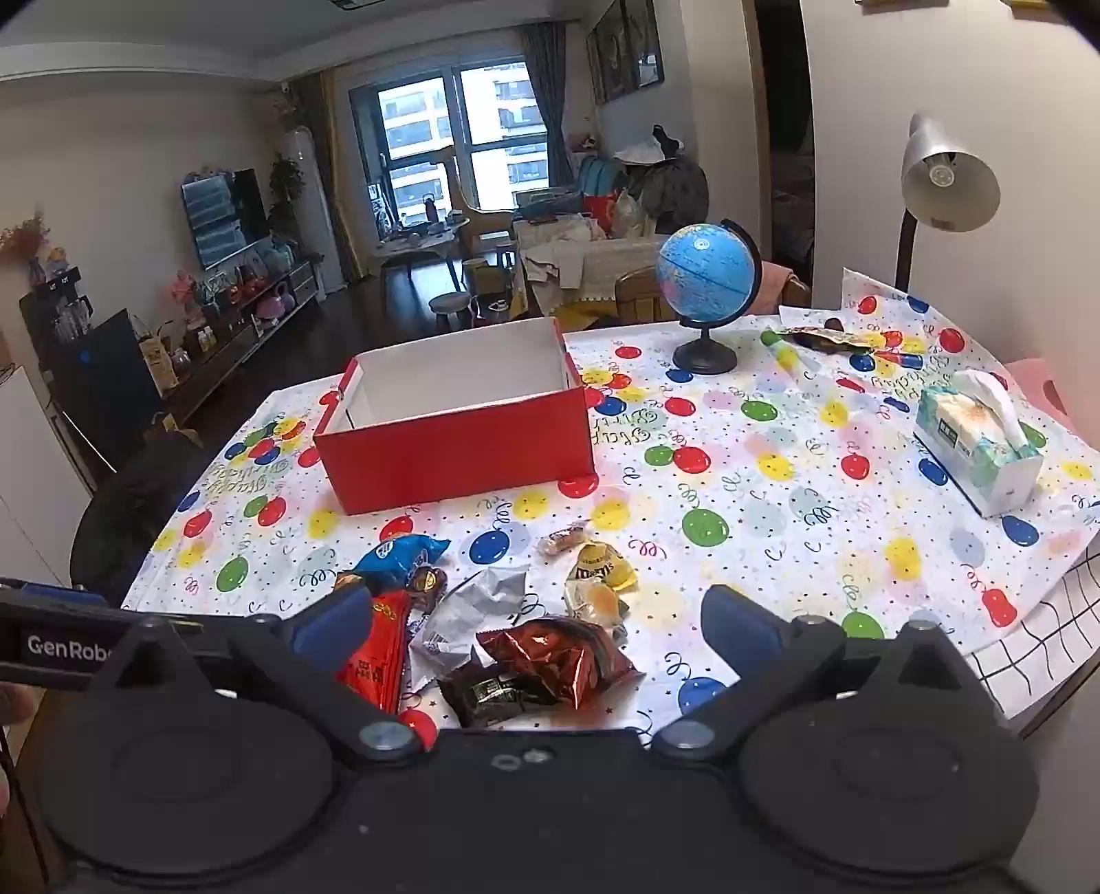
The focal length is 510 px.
[request] To help a person at the camera spot the blue packet seen at (x=399, y=557), should I tell them it's left or right of the brown foil packet seen at (x=575, y=659)? Return JSON.
[reply] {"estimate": "left"}
[request] Which half of the picture (right or left) would you mask so that the red packet seen at (x=372, y=672) stays visible? Return JSON.
[reply] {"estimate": "right"}
[request] After turning the image 90 degrees clockwise, is the blue globe seen at (x=705, y=265) above or below the blue packet seen at (x=399, y=557)? Return JSON.
[reply] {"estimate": "below"}
[request] Viewing this image upside down (turned, not mirrored), which side of the red packet seen at (x=372, y=672) is the blue globe seen at (x=705, y=265) on, right or left? Return JSON.
[reply] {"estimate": "left"}
[request] Pulling a blind down over this picture from the top, which disappears first: the blue globe seen at (x=705, y=265) or the red packet seen at (x=372, y=672)? Return JSON.
[reply] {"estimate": "the blue globe"}
